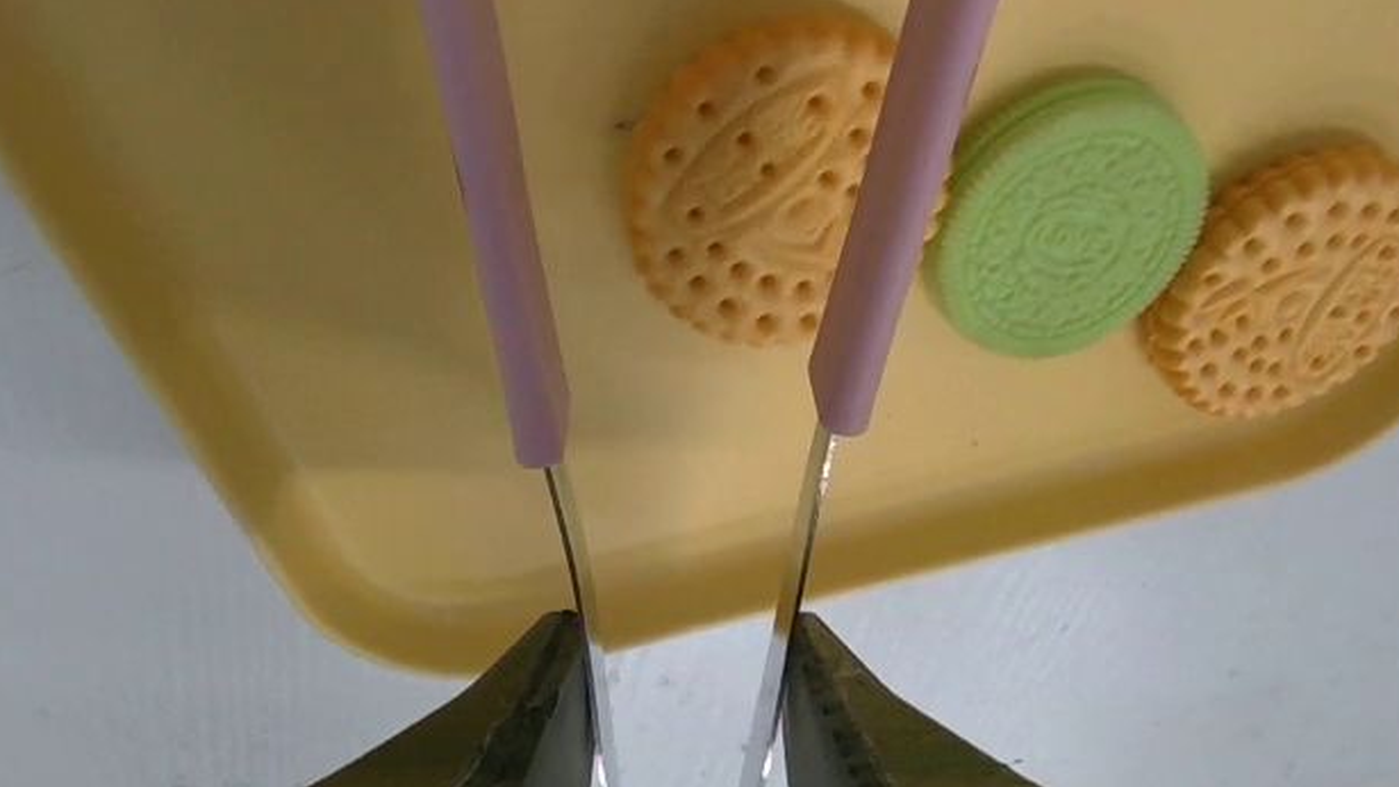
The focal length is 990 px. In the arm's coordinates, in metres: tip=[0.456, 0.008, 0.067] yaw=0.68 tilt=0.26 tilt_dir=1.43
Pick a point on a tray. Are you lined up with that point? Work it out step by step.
Tray: at (194, 89)
Going straight down, the gripper lands at: (648, 455)
Error right in the image ~ -0.059 m
Error up in the image ~ 0.069 m
Image right, in the arm's axes = (cos(yaw), sin(yaw)) = (cos(0.68), sin(0.68)) = (0.778, 0.629)
Image up, in the arm's axes = (-sin(yaw), cos(yaw)) = (-0.629, 0.778)
Move = error right * image right + error up * image up = -0.059 * (0.778, 0.629) + 0.069 * (-0.629, 0.778) = (-0.089, 0.017) m
New position = tip + move = (0.456, 0.008) + (-0.089, 0.017) = (0.367, 0.025) m
Distance to move = sqrt((-0.089)**2 + 0.017**2) = 0.091 m
Lined up (within 0.02 m)? 0.091 >= 0.02, so no
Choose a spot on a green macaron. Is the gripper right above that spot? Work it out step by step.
Green macaron: at (1079, 187)
Going straight down, the gripper lands at: (648, 455)
Error right in the image ~ 0.068 m
Error up in the image ~ 0.049 m
Image right, in the arm's axes = (cos(yaw), sin(yaw)) = (cos(0.68), sin(0.68)) = (0.778, 0.629)
Image up, in the arm's axes = (-sin(yaw), cos(yaw)) = (-0.629, 0.778)
Move = error right * image right + error up * image up = 0.068 * (0.778, 0.629) + 0.049 * (-0.629, 0.778) = (0.022, 0.081) m
New position = tip + move = (0.456, 0.008) + (0.022, 0.081) = (0.478, 0.089) m
Distance to move = sqrt(0.022**2 + 0.081**2) = 0.084 m
Lined up (within 0.02 m)? 0.084 >= 0.02, so no
